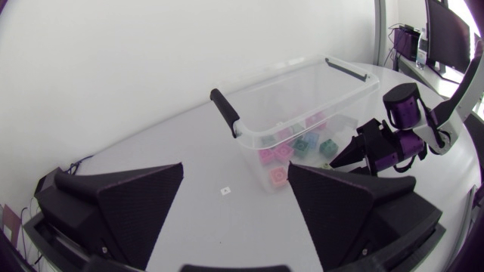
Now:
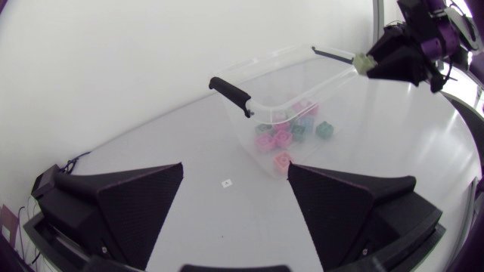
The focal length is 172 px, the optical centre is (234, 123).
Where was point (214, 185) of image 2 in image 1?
[213, 192]
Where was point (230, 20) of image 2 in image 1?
[230, 25]
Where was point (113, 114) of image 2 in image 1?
[115, 119]
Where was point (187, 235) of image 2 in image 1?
[186, 240]
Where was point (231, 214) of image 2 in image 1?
[228, 221]
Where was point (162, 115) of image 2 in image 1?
[164, 120]
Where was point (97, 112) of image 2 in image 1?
[100, 118]
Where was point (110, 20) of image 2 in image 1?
[110, 26]
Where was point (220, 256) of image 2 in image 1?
[217, 261]
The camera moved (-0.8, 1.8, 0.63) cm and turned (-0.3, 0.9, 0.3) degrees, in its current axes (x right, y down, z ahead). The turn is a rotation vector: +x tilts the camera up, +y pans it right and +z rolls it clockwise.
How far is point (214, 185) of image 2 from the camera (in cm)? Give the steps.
Match in image 1: (213, 192)
Lens distortion: too large to triangulate
Depth: about 32.4 cm
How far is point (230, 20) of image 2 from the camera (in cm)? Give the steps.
Match in image 1: (230, 25)
Lens distortion: too large to triangulate
Depth: about 51.9 cm
